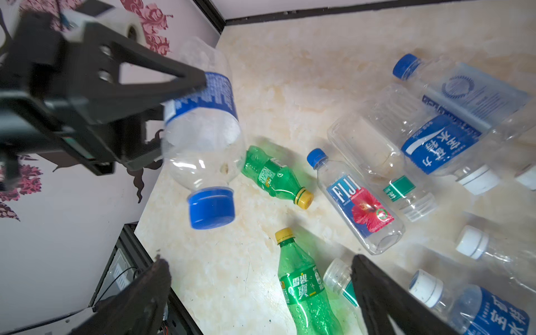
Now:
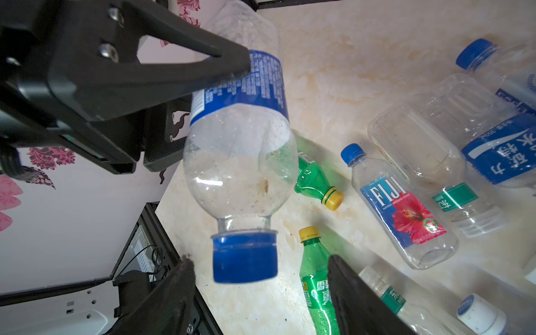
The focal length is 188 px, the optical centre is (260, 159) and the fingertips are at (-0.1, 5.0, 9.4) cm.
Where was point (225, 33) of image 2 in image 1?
[186, 61]
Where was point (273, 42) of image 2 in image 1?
[222, 65]
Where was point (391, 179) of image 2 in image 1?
[348, 178]
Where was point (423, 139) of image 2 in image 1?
[371, 140]
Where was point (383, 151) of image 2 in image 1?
[341, 153]
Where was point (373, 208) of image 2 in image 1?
[336, 205]
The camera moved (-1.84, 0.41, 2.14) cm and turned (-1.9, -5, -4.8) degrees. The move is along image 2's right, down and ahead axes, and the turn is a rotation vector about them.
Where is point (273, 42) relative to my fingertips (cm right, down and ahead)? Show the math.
Same point in image 1: (222, 65)
Lens distortion: small
Corrected for the turn = (222, 65) rotated by (1.9, 5, 4.8) degrees = (247, 56)
Parallax in x = 247 - 273 = -26 px
Pixels from centre = 247 - 260 = -13 px
Depth = (focal length × move right - pixels from centre × move ahead) / parallax = (188 × (-1.84) - (-13) × 2.14) / (-26) = (-345.92 - (-27.82)) / (-26) = -318.1 / (-26) = 12.2 cm
Right of the camera ≈ 0.9 cm
Down from the camera ≈ -7.1 cm
Offset = (right, down, depth) - fingertips = (0.9, -7.1, 12.2) - (-0.1, 5.0, 9.4) = (1.0, -12.1, 2.8) cm
Between the fingers? no
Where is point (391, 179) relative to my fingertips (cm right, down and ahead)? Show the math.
Same point in image 1: (348, 178)
Lens distortion: small
Corrected for the turn = (348, 178) rotated by (1.9, 5, 4.8) degrees = (367, 181)
Parallax in x = 367 - 391 = -24 px
Pixels from centre = 367 - 260 = 107 px
Depth = (focal length × move right - pixels from centre × move ahead) / parallax = (188 × (-1.84) - 107 × 2.14) / (-24) = (-345.92 - 228.98) / (-24) = -574.9 / (-24) = 24.0 cm
Right of the camera = (x - centre x) × depth / focal length = (391 - 260) × 24.0 / 188 = 16.7 cm
Down from the camera = (y - centre y) × depth / focal length = (179 - 159) × 24.0 / 188 = 2.6 cm
Offset = (right, down, depth) - fingertips = (16.7, 2.6, 24.0) - (-0.1, 5.0, 9.4) = (16.8, -2.4, 14.6) cm
Between the fingers? no
